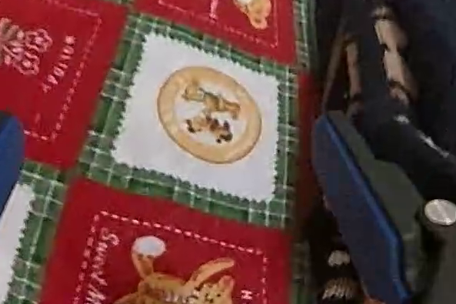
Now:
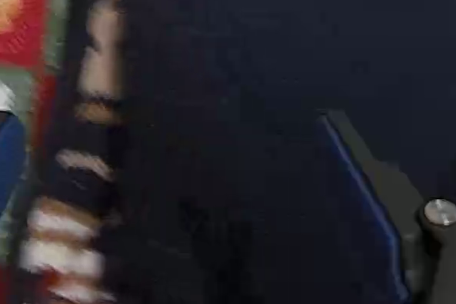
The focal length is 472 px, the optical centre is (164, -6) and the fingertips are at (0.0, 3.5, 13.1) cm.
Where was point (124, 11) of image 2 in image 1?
[397, 24]
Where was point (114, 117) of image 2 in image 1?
[408, 107]
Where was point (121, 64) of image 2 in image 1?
[406, 66]
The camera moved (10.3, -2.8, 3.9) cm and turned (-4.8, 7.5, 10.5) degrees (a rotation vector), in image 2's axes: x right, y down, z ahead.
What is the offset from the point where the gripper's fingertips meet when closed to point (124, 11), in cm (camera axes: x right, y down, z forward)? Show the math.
Match in image 1: (397, 24)
Lens distortion: too large to triangulate
Estimated depth ≈ 18.5 cm
Right of the camera = (x − centre x) × depth ÷ focal length = (124 − 164) × 18.5 ÷ 472 = -1.6 cm
Down from the camera = (y − centre y) × depth ÷ focal length = (11 − (-6)) × 18.5 ÷ 472 = 0.7 cm
From the fingertips = (right, down, depth) − fingertips = (-1.6, 0.7, 18.5) − (0.0, 3.5, 13.1) = (-1.6, -2.8, 5.4) cm
If I closed now, would that point be between the fingertips? no
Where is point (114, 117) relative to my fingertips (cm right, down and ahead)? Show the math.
Match in image 1: (408, 107)
Lens distortion: too large to triangulate
Estimated depth ≈ 15.7 cm
Right of the camera = (x − centre x) × depth ÷ focal length = (114 − 164) × 15.7 ÷ 472 = -1.7 cm
Down from the camera = (y − centre y) × depth ÷ focal length = (117 − (-6)) × 15.7 ÷ 472 = 4.1 cm
From the fingertips = (right, down, depth) − fingertips = (-1.7, 4.1, 15.7) − (0.0, 3.5, 13.1) = (-1.7, 0.6, 2.6) cm
If I closed now, would that point be between the fingertips? no
